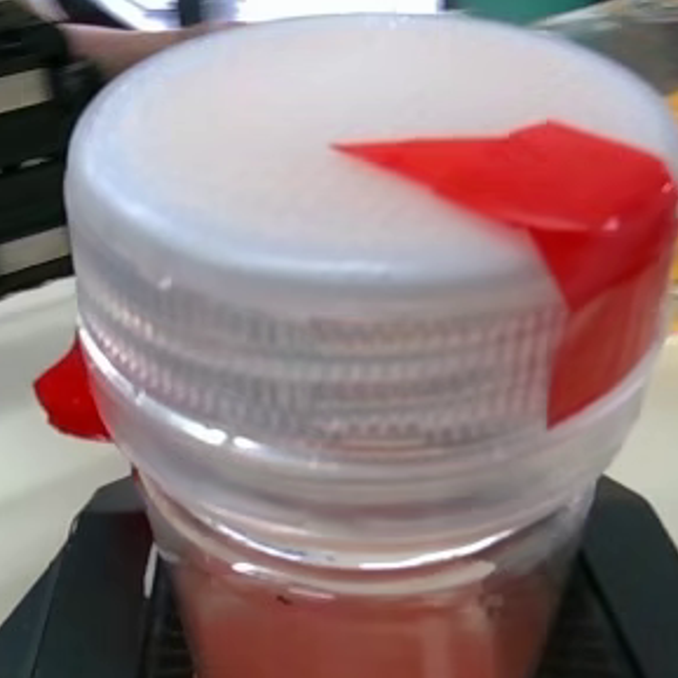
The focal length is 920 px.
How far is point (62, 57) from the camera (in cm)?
20.0
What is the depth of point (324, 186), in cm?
5.8
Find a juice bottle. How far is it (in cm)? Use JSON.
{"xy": [343, 512], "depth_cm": 5.7}
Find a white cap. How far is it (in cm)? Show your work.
Position in the image: (270, 418)
Edge pixels: (78, 279), (665, 279)
Span in pixels = 665 - 78 = 587 px
Actual span ≈ 3.7 cm
Distance from the camera = focal length · actual span / span in pixels = 920 · 3.7 / 587 = 5.8 cm
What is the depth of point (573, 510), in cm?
6.5
